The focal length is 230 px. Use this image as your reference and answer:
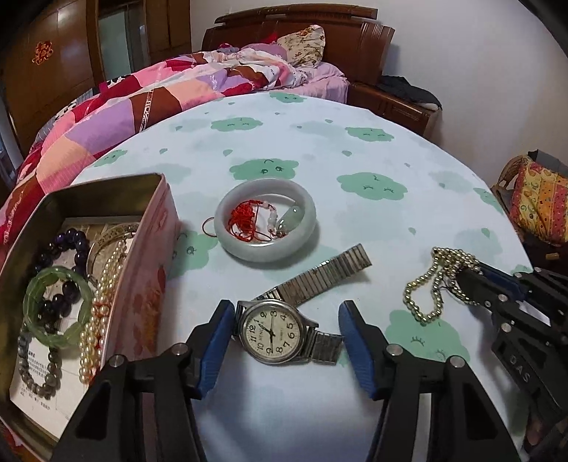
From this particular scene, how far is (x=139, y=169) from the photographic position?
21.9cm

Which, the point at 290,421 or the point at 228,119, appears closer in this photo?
the point at 290,421

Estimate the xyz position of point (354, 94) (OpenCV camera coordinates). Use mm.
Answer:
(436, -857, 1183)

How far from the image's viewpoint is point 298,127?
28.0 centimetres

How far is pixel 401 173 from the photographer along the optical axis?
22.4 cm

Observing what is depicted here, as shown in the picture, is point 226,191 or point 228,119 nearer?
point 226,191

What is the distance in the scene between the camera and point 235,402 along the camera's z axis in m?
0.089

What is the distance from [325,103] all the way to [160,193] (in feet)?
1.078

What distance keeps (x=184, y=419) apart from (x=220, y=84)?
1053 mm

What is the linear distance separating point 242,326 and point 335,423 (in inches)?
2.86

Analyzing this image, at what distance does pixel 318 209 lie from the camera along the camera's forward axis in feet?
0.602

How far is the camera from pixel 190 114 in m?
0.314

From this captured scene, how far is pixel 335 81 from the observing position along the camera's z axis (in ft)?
3.727

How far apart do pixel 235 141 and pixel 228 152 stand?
0.078 ft

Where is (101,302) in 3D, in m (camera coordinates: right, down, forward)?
(-0.110, 0.040, 0.097)

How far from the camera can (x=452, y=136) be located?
1167 mm

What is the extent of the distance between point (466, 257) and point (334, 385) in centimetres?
14.0

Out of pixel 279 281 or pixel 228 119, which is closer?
pixel 279 281

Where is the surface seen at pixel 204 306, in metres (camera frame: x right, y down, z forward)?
(-0.048, 0.045, 0.126)

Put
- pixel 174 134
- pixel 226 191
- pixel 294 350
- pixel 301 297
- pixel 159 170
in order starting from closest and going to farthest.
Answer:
pixel 294 350 < pixel 301 297 < pixel 226 191 < pixel 159 170 < pixel 174 134

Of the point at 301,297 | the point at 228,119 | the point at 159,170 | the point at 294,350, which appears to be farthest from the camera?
the point at 228,119

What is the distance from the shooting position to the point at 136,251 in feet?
0.322

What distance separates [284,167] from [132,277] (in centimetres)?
17.1
